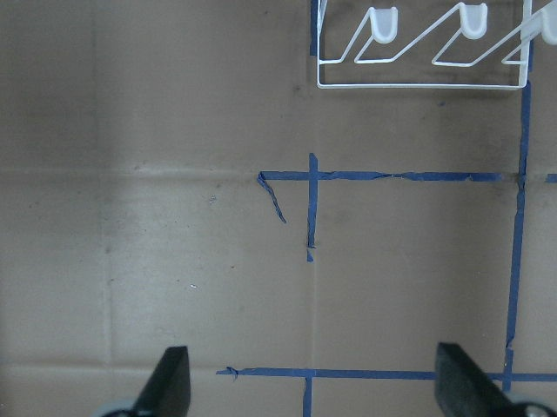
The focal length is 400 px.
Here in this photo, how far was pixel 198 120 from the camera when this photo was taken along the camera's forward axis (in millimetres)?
466

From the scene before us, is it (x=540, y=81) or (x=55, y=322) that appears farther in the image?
(x=55, y=322)

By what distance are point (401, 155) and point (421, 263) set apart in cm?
12.8

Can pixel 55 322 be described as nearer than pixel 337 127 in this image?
No

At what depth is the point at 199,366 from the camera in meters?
0.495

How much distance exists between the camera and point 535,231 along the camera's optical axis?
465 millimetres

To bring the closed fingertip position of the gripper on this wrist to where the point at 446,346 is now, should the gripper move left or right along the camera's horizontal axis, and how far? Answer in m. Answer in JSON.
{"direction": "right", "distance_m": 0.046}

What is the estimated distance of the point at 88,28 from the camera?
0.460m

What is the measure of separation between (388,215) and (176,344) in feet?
0.979

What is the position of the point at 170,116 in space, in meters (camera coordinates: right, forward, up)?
(-0.127, 0.466, 0.106)

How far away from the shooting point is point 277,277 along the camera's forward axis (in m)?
0.481

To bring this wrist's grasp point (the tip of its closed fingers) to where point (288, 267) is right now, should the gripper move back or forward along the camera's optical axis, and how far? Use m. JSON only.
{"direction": "forward", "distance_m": 0.319}

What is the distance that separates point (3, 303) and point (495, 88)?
0.634 m

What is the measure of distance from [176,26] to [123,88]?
0.304ft

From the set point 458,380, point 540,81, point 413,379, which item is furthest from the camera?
point 413,379

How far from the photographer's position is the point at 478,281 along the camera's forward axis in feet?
1.552

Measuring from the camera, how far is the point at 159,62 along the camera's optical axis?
1.511 feet

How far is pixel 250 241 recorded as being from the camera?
478 millimetres

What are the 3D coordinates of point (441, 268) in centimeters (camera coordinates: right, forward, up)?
(18.8, 47.3, -7.0)

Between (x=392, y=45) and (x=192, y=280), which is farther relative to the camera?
(x=192, y=280)

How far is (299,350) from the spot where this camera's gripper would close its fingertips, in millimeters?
348

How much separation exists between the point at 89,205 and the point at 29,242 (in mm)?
89

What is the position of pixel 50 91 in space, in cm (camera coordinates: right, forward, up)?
(-26.7, 46.8, 13.6)

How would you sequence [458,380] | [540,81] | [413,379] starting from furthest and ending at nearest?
[413,379]
[540,81]
[458,380]

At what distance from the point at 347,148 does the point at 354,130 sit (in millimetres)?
21

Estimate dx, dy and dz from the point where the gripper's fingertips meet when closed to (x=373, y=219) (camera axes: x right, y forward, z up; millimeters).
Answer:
(97, 310, 45)

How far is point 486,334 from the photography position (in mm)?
479
